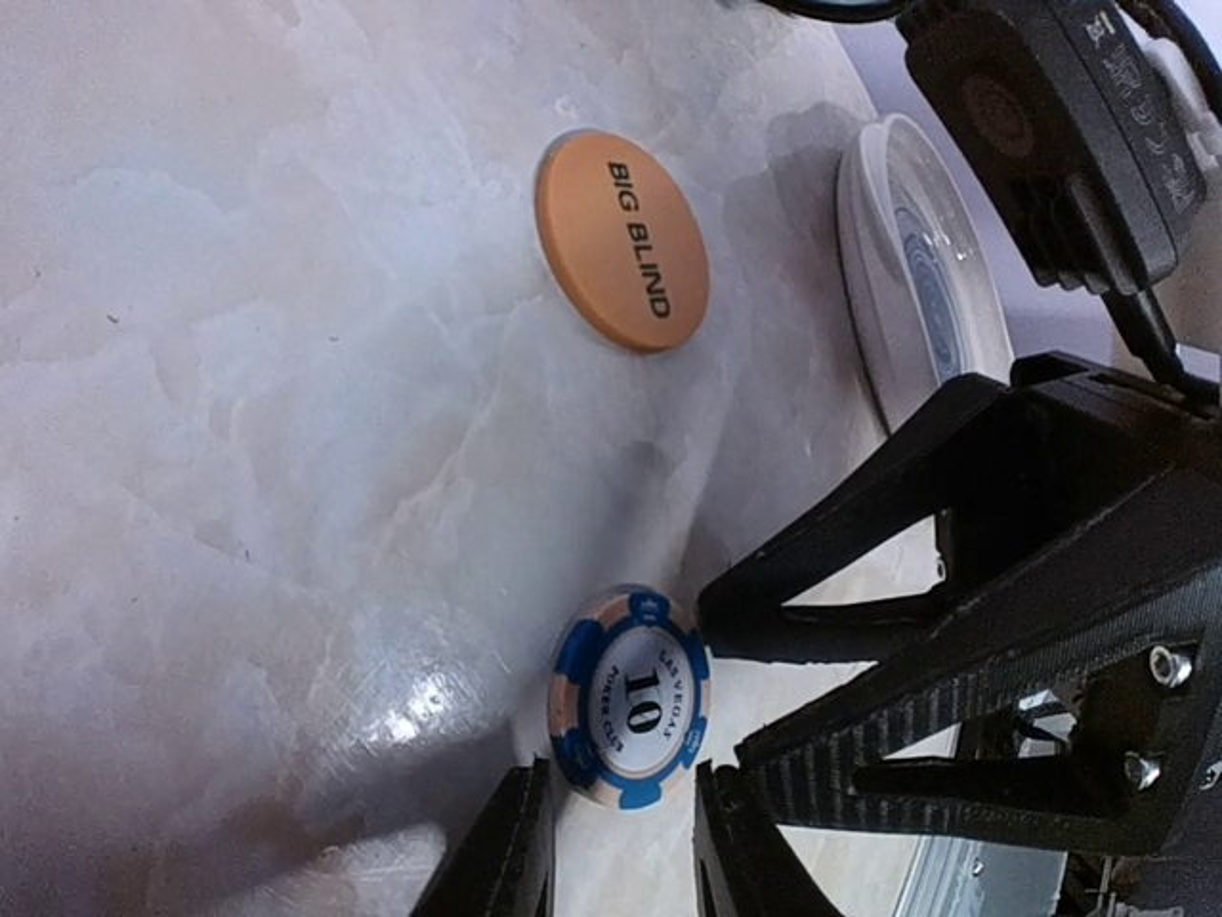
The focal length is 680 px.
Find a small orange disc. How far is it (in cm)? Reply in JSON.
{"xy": [617, 220], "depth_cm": 13.0}
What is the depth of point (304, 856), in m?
0.070
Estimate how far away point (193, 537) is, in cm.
6.9
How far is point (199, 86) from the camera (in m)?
0.073
